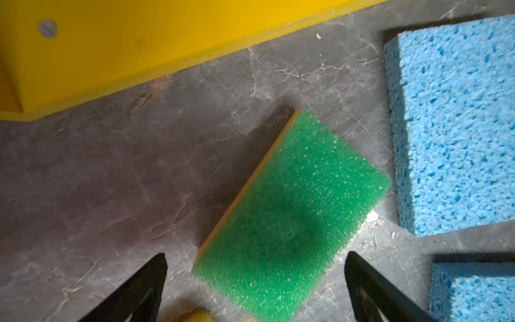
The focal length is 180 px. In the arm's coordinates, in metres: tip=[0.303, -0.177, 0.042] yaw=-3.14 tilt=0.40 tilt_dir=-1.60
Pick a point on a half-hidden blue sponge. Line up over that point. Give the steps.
Half-hidden blue sponge: at (451, 65)
Going straight down, the gripper lands at: (253, 244)
Gap right in the image ≈ 0.118 m
Gap up in the image ≈ 0.103 m
Image right, in the arm's axes = (cos(yaw), sin(yaw)) = (cos(-3.14), sin(-3.14)) = (-1.000, -0.002)
Image up, in the arm's axes = (-sin(yaw), cos(yaw)) = (0.002, -1.000)
Move = gap right × image right + gap up × image up = 0.118 × (-1.000, -0.002) + 0.103 × (0.002, -1.000) = (-0.118, -0.103) m
Goal = tip + move = (0.303, -0.177) + (-0.118, -0.103) = (0.185, -0.280) m
Length of the move = √((-0.118)² + (-0.103)²) = 0.157 m
Lined up before moving (within 0.02 m)? 0.157 ≥ 0.02, so no
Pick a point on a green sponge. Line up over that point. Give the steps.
Green sponge: at (297, 211)
Going straight down, the gripper lands at: (253, 244)
Gap right in the image ≈ 0.027 m
Gap up in the image ≈ 0.020 m
Image right, in the arm's axes = (cos(yaw), sin(yaw)) = (cos(-3.14), sin(-3.14)) = (-1.000, -0.002)
Image up, in the arm's axes = (-sin(yaw), cos(yaw)) = (0.002, -1.000)
Move = gap right × image right + gap up × image up = 0.027 × (-1.000, -0.002) + 0.020 × (0.002, -1.000) = (-0.027, -0.020) m
Goal = tip + move = (0.303, -0.177) + (-0.027, -0.020) = (0.276, -0.197) m
Length of the move = √((-0.027)² + (-0.020)²) = 0.034 m
Lined up before moving (within 0.02 m)? 0.034 ≥ 0.02, so no
